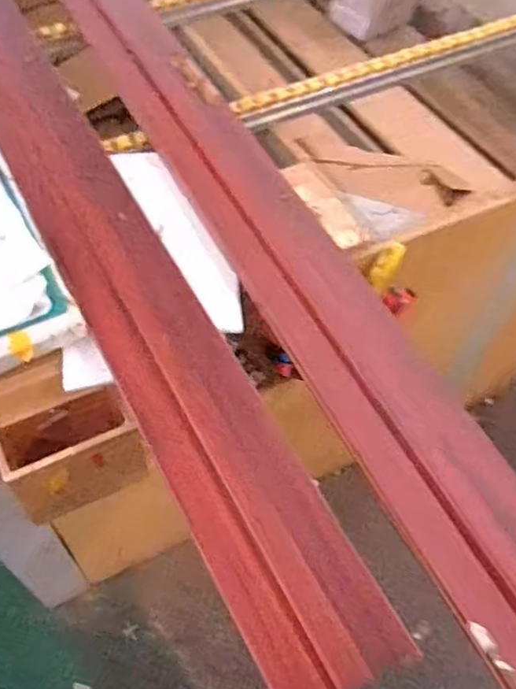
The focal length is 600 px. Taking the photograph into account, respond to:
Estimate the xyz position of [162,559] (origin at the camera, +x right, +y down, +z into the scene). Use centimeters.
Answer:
(-22.4, 50.4, 135.9)

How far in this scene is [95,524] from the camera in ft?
4.303

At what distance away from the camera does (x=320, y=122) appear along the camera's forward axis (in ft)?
6.410

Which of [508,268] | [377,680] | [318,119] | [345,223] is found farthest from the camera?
[318,119]

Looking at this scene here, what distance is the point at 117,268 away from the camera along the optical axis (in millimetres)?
742

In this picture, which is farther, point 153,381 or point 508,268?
point 508,268

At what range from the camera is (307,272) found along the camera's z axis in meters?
0.781

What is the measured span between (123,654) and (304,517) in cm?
96.5

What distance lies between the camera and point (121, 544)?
133.5 cm

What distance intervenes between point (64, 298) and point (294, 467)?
334 millimetres

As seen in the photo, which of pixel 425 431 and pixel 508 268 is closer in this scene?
pixel 425 431

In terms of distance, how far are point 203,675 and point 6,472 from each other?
89.2 centimetres

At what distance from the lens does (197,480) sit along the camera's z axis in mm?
588

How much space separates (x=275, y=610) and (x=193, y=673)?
37.37 inches

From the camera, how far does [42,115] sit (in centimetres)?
92.6

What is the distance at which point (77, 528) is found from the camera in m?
1.293

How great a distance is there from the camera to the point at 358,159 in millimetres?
1936

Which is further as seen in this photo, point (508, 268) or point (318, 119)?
point (318, 119)

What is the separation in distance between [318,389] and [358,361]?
0.054m

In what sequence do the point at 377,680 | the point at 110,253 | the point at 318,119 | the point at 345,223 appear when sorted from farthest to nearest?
1. the point at 318,119
2. the point at 345,223
3. the point at 110,253
4. the point at 377,680

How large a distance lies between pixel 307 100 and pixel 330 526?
0.719 metres

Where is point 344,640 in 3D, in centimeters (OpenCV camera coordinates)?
(7.6, 26.1, 51.5)

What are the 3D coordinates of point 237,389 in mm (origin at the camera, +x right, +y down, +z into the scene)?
(-23, 49, 638)
